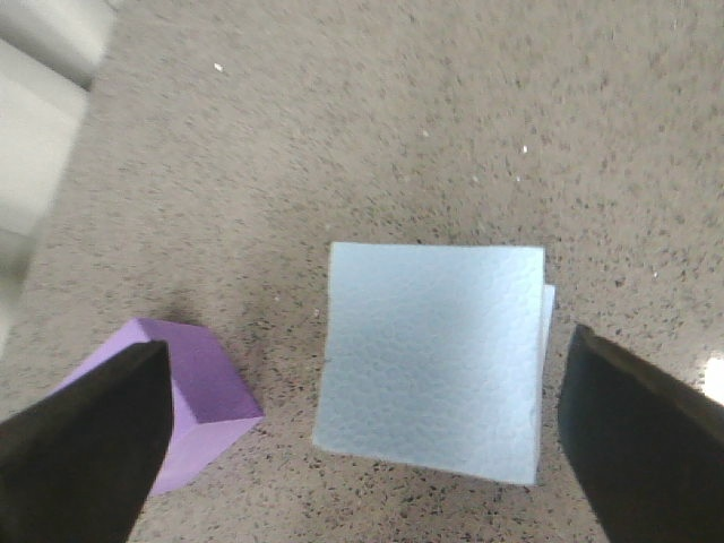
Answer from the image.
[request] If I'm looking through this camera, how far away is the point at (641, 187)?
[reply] 25.7 centimeters
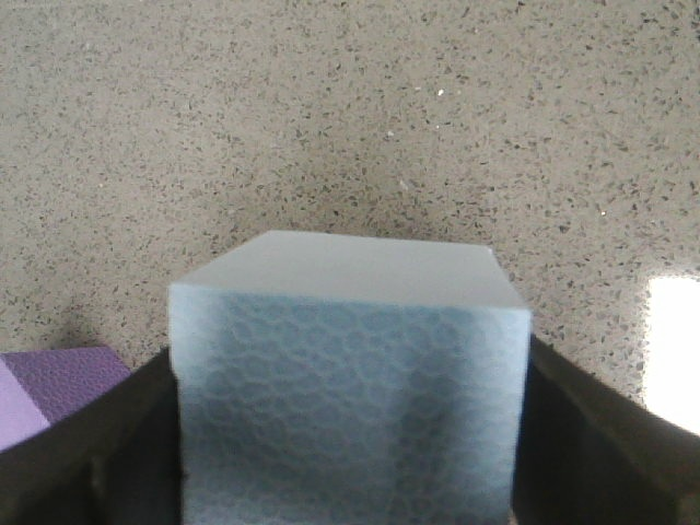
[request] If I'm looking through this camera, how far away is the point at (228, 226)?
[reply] 25.1 centimeters
